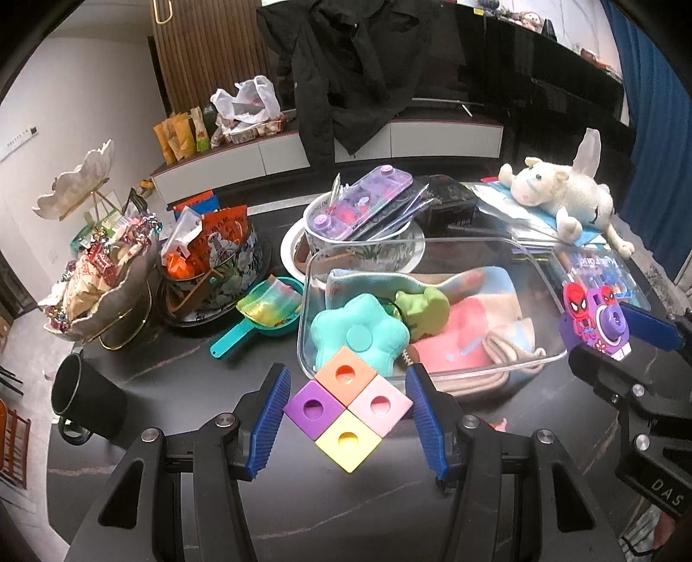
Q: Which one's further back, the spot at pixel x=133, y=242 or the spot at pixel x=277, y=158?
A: the spot at pixel x=277, y=158
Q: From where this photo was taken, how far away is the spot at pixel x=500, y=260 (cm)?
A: around 26.9 centimeters
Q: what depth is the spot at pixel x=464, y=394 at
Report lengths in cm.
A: around 21.0 centimeters
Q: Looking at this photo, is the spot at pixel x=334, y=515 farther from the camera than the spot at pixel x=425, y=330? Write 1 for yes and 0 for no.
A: 0
